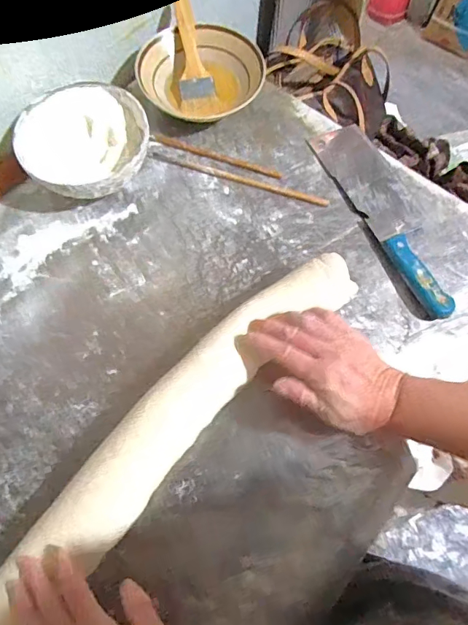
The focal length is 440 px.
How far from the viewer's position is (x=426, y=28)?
1.667m

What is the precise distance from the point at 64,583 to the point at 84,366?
0.693 ft

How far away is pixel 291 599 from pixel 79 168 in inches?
20.37

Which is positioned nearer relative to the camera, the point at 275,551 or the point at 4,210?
the point at 275,551

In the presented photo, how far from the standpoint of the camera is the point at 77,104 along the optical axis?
21.17 inches

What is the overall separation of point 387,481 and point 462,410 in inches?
5.54

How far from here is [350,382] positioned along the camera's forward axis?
15.17 inches

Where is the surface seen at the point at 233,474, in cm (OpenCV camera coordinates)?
(0.0, 16.7, 45.2)

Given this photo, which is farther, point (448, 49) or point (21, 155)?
point (448, 49)

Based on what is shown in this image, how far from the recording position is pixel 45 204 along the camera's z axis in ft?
1.798

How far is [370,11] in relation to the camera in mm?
1693

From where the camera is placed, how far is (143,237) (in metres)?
0.538

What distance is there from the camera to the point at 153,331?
0.503m

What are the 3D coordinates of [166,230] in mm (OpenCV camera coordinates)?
(-83, -101, 541)

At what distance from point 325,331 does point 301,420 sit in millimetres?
128

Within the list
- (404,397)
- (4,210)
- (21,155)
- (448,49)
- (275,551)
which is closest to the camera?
(404,397)

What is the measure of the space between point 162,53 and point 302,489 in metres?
0.563

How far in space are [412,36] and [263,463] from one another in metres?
1.884

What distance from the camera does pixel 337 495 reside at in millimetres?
447

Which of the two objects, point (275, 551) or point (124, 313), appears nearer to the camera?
point (275, 551)

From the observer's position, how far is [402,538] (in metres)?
1.120

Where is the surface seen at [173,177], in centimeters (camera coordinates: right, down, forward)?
(-7.7, -17.3, 56.4)

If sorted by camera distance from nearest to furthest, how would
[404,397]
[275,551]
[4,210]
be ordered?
[404,397] < [275,551] < [4,210]
